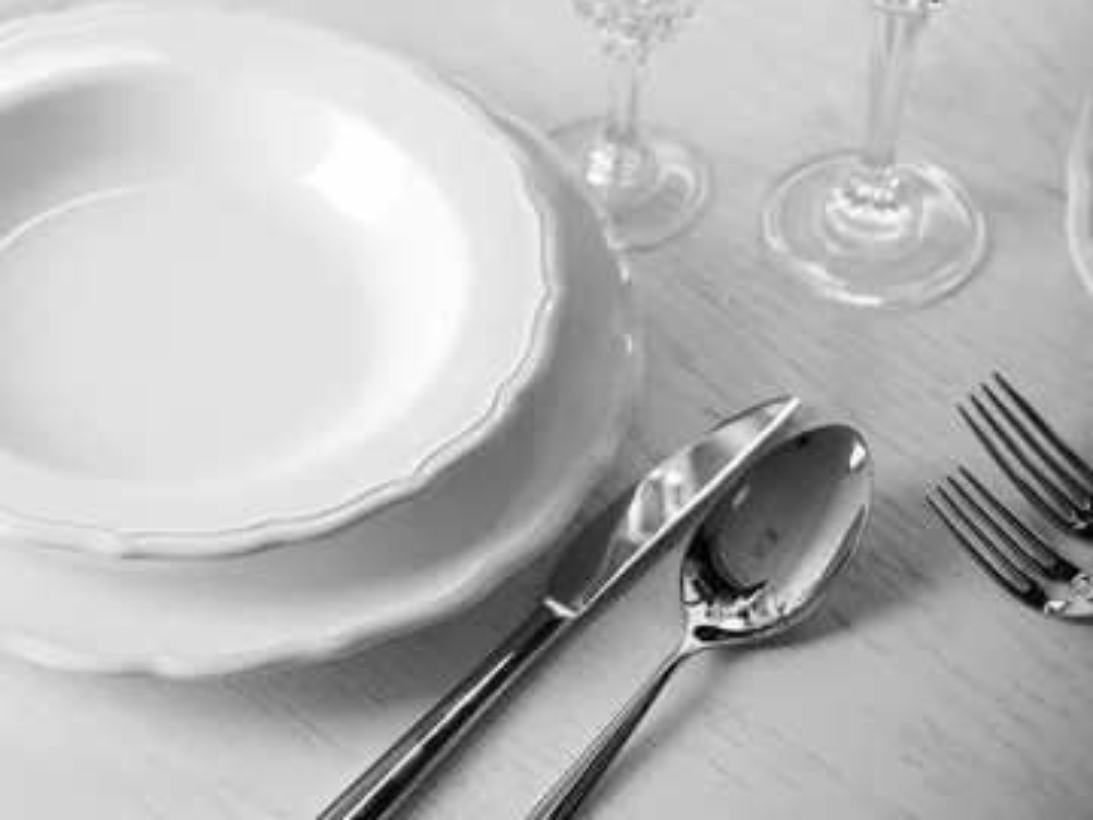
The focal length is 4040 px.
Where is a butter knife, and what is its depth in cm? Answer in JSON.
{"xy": [569, 596], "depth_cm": 111.3}
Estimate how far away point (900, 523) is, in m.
1.154
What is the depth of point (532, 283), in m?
1.146
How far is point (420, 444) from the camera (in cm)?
110.6
